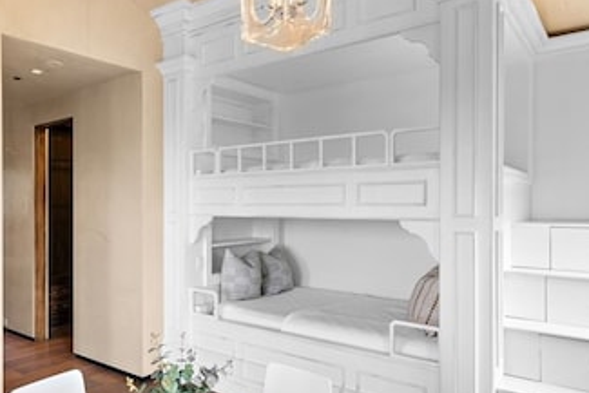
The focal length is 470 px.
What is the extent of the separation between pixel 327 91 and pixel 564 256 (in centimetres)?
240

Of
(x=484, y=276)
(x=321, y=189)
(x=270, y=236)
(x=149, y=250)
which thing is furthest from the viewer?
(x=270, y=236)

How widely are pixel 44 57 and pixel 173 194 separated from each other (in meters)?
1.41

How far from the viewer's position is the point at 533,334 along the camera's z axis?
8.51 feet

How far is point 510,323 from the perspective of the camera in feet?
8.68

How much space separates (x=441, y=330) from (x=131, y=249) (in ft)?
7.74

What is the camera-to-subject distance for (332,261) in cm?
420

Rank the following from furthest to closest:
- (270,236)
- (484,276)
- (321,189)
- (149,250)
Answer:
1. (270,236)
2. (149,250)
3. (321,189)
4. (484,276)

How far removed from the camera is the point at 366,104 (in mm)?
4201

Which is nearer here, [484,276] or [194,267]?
[484,276]

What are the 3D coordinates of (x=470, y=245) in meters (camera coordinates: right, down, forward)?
(0.86, 0.25, 2.56)

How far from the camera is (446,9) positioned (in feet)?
8.62

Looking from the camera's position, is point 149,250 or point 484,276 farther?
point 149,250

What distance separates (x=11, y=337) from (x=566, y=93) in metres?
5.54

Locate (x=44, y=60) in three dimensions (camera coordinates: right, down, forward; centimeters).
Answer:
(-187, -101, 320)

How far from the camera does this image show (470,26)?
2.56m

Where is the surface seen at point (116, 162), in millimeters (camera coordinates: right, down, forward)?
(-1526, -293, 3751)

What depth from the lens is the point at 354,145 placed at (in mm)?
2957

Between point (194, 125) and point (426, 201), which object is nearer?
point (426, 201)

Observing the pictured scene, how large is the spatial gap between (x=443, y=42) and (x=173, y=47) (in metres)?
2.11

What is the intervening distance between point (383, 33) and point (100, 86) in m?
2.44

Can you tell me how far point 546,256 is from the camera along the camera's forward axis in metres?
2.77

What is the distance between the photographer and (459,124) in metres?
2.59
